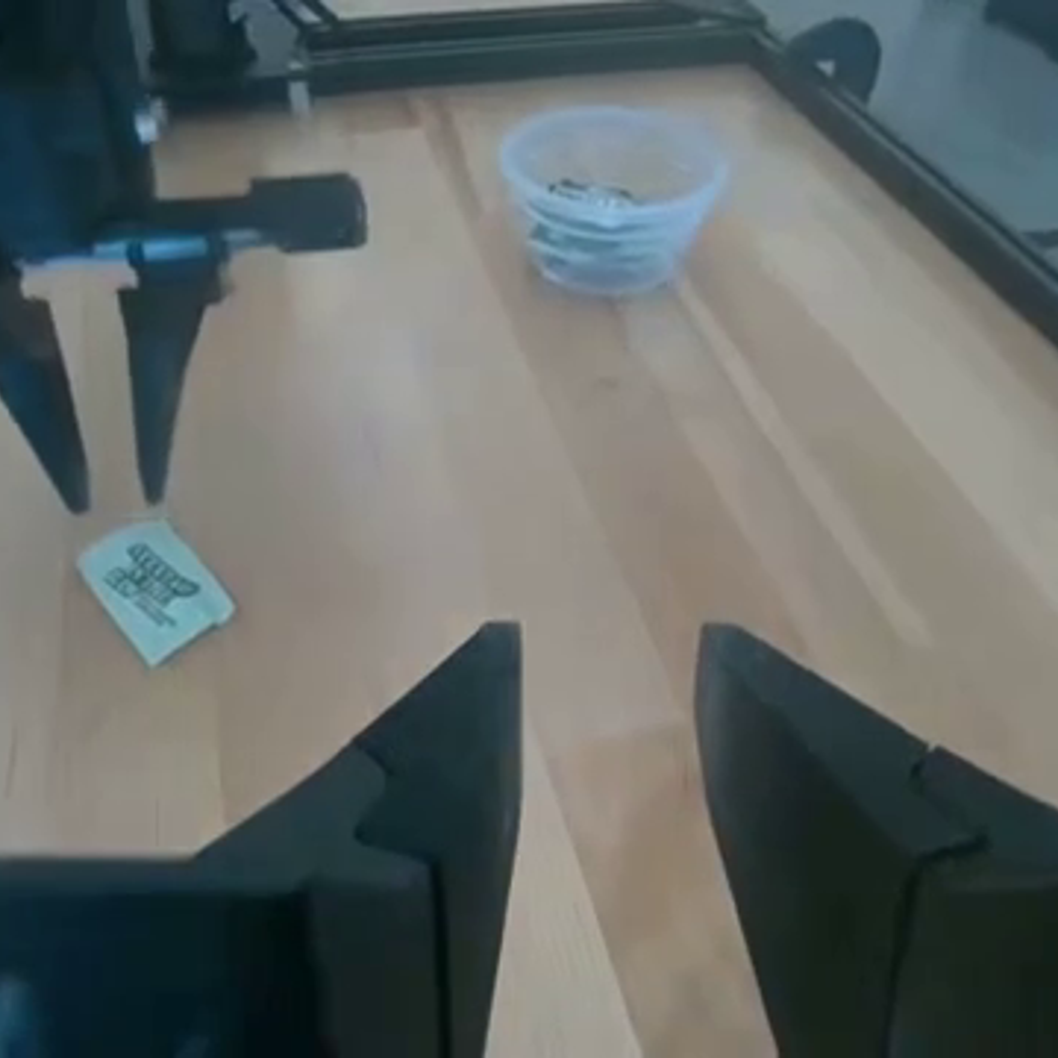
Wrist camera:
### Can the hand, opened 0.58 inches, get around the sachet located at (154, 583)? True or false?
false

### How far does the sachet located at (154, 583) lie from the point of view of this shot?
Depth: 32.4 centimeters.

